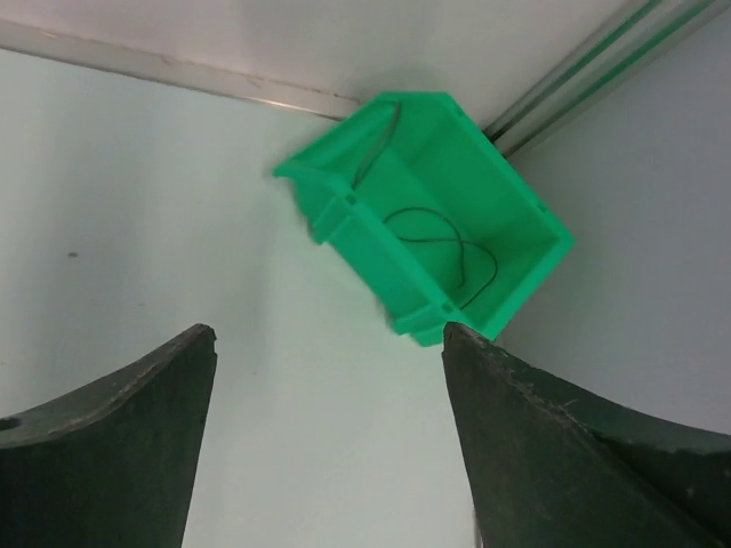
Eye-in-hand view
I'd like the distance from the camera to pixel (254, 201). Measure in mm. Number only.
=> 365
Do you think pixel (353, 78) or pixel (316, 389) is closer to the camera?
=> pixel (316, 389)
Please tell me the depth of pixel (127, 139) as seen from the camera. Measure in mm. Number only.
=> 342
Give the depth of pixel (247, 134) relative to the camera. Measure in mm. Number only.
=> 377
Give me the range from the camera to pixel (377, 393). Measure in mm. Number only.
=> 361
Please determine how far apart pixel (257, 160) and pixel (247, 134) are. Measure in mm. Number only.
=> 23
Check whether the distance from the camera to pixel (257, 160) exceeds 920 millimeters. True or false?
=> False
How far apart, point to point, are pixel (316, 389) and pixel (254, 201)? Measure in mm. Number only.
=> 146
